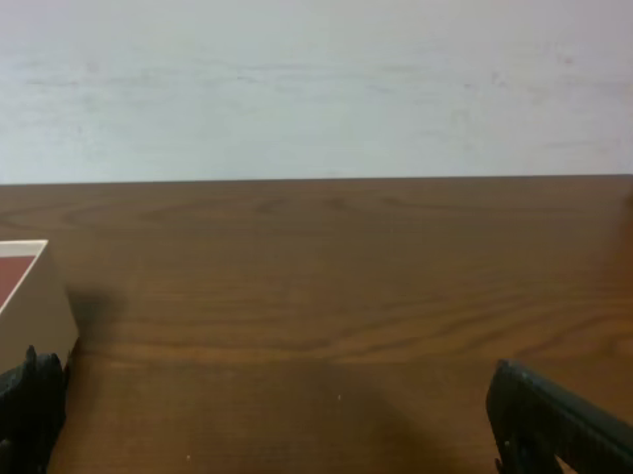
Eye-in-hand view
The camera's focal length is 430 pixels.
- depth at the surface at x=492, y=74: 57.2cm
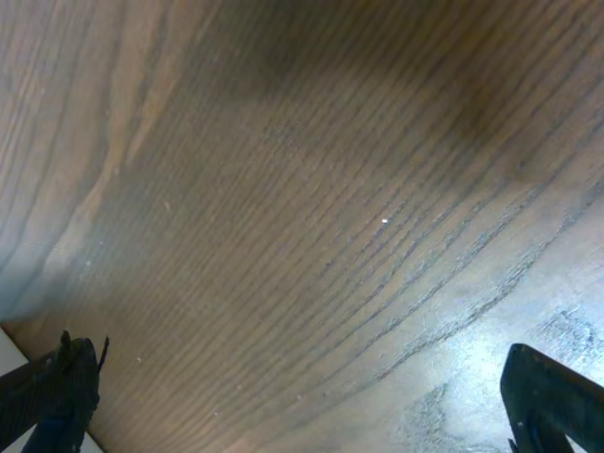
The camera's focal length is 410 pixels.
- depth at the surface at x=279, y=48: 16.5cm
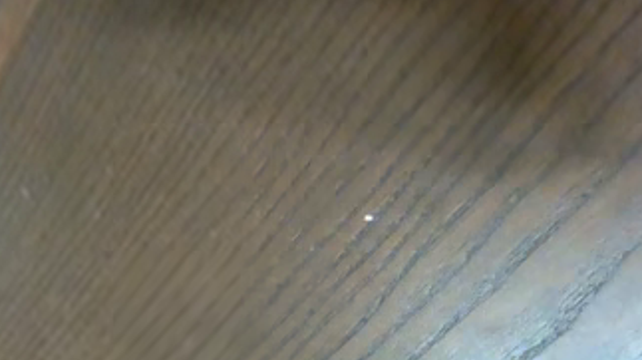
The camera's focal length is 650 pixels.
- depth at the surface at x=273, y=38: 16.6cm
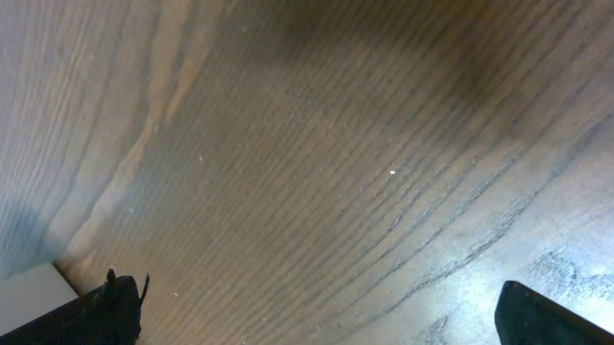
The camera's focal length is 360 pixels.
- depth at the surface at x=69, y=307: 7.4cm
